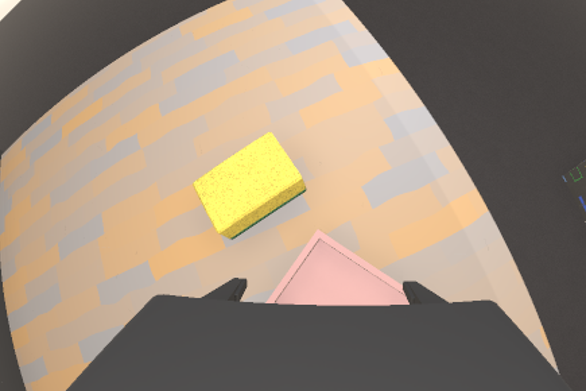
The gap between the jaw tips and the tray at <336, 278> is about 159 millimetres.
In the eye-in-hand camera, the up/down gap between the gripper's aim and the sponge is 20 millimetres up.
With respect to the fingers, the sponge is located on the left.
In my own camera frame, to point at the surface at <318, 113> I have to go up.
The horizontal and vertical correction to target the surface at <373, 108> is 54 millimetres right and 98 millimetres up.
